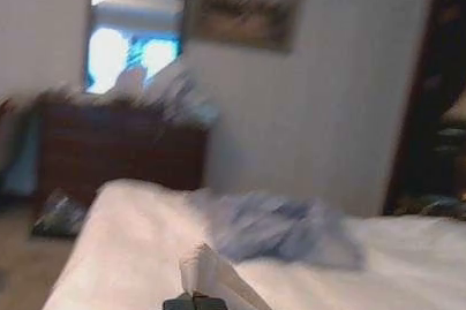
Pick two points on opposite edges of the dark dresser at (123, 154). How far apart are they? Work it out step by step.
Physical size ≈ 112.8 cm
Edges: (39, 153), (206, 155)
Size in pixels = √((206 − 39)² + (155 − 153)²) = 167 px
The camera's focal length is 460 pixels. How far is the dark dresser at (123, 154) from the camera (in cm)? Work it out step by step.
Depth = focal length × physical size ÷ size in pixels = 460 × 112.8 ÷ 167 = 310.7 cm
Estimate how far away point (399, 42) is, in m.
3.50
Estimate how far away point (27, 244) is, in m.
2.75
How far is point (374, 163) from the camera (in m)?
3.71
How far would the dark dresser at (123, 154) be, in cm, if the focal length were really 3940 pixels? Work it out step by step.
Depth = focal length × physical size ÷ size in pixels = 3940 × 112.8 ÷ 167 = 2661.3 cm
